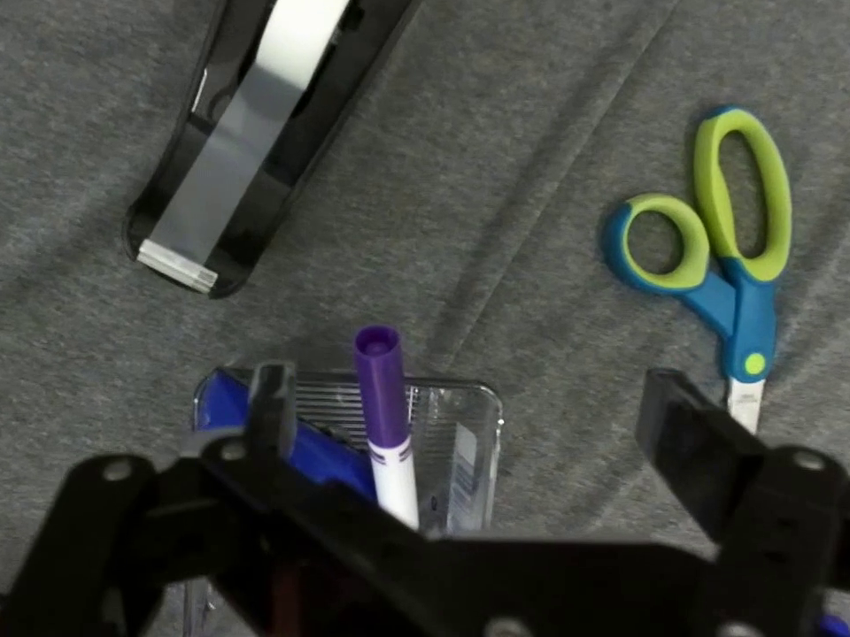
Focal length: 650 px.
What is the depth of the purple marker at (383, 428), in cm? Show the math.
Actual size ~ 1.3 cm
Endpoints: (366, 431), (409, 425)
Size in pixels = sqrt((409 - 366)**2 + (431 - 425)**2) = 43 px
Depth = focal length * actual size / size in pixels = 650 * 1.3 / 43 = 19.7 cm
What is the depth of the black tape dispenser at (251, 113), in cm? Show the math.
Actual size ~ 5.0 cm
Endpoints: (192, 77), (319, 156)
Size in pixels = sqrt((319 - 192)**2 + (156 - 77)**2) = 150 px
Depth = focal length * actual size / size in pixels = 650 * 5.0 / 150 = 21.7 cm
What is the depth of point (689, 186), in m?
0.291
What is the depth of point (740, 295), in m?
0.291
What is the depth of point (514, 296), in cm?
29.0
